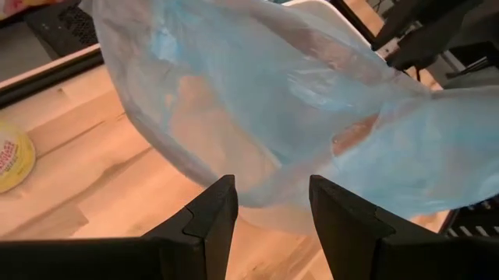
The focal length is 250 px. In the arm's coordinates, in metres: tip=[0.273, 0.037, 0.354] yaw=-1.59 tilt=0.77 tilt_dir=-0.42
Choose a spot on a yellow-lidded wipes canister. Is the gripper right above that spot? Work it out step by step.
Yellow-lidded wipes canister: pixel (18, 155)
Where the gripper would land: (183, 222)
Error right in the image: about -0.232 m
Error up in the image: about 0.082 m
Image right, in the arm's axes = (cos(yaw), sin(yaw)) = (cos(-1.59), sin(-1.59)) = (-0.019, -1.000)
Image up, in the arm's axes = (-sin(yaw), cos(yaw)) = (1.000, -0.019)
Move = error right * image right + error up * image up = -0.232 * (-0.019, -1.000) + 0.082 * (1.000, -0.019) = (0.086, 0.230) m
Goal = tip + move = (0.273, 0.037) + (0.086, 0.230) = (0.359, 0.267) m
Distance to move = sqrt(0.086^2 + 0.230^2) = 0.246 m
Lined up (within 0.02 m)? 0.246 >= 0.02, so no
